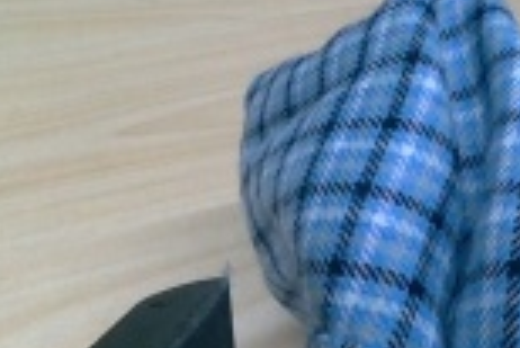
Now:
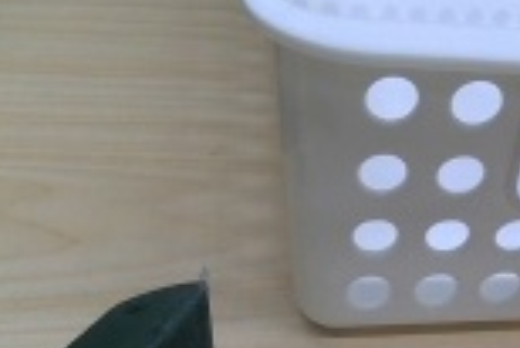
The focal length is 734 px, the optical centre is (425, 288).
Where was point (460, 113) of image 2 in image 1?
out of view
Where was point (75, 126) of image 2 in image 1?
out of view
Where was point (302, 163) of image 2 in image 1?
out of view
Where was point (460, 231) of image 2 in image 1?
out of view
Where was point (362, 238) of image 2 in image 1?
out of view
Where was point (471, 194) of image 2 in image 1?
out of view
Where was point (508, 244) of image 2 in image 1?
out of view
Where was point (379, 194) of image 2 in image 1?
out of view
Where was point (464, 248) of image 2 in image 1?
out of view
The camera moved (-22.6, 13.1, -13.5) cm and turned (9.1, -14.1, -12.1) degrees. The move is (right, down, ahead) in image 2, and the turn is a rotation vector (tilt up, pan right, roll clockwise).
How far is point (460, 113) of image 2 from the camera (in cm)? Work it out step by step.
Same point in image 1: out of view, so can't triangulate
Depth by eye ~ 12.4 cm
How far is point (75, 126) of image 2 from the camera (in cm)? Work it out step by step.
Same point in image 1: out of view, so can't triangulate
Depth by eye ~ 20.7 cm
